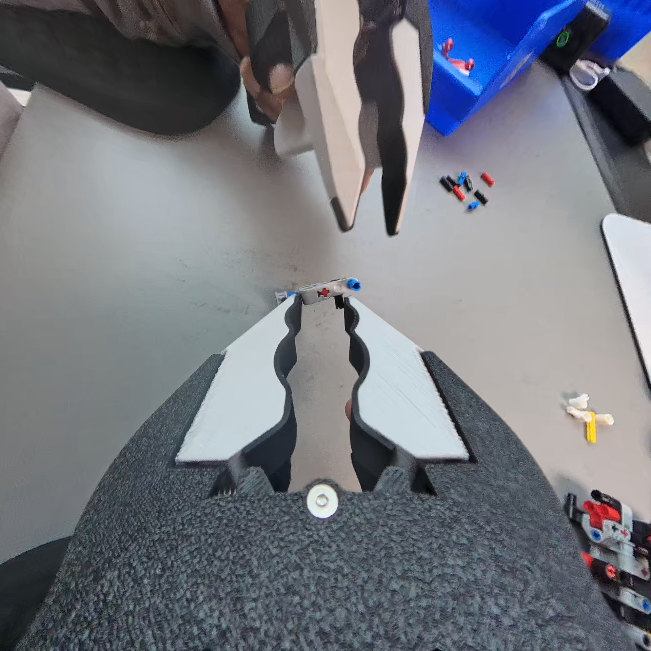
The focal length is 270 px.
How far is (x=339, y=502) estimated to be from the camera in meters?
0.05

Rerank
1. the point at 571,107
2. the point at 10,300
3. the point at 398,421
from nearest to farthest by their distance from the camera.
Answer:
the point at 398,421 < the point at 10,300 < the point at 571,107

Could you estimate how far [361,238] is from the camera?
228mm

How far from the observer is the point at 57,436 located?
141 millimetres

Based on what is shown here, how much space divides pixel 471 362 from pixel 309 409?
133mm

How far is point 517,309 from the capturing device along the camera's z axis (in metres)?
0.24

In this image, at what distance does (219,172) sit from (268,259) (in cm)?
8.4

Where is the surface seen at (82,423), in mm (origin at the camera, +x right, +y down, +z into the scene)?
(-129, 52, 145)

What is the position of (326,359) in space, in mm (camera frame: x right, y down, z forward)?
(0, 23, 188)

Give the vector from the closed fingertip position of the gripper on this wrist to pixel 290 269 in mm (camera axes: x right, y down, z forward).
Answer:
(-26, -28, 50)

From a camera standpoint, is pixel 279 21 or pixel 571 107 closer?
pixel 279 21

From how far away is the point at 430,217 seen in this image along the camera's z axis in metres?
0.25

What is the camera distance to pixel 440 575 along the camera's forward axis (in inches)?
1.68

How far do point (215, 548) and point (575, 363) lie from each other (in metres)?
0.30

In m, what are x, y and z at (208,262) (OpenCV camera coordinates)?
(-0.081, -0.043, 0.190)

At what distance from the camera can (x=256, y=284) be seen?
0.633 feet

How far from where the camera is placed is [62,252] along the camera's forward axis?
17.0 cm

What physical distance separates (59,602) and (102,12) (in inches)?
12.95

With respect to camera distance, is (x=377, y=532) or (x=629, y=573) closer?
(x=377, y=532)

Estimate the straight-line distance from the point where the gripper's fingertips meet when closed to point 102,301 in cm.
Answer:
13.6

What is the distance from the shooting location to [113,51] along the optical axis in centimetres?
20.5

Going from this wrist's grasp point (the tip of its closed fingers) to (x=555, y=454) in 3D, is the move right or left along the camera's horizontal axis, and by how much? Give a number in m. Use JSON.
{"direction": "right", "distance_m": 0.173}

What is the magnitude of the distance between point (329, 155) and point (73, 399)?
0.18 m

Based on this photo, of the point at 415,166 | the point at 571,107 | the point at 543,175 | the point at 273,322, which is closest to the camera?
the point at 273,322

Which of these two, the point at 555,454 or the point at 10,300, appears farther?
the point at 555,454

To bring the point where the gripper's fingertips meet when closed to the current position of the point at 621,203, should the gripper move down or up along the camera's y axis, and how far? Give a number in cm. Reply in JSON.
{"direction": "up", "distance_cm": 13.4}

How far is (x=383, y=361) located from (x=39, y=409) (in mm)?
179
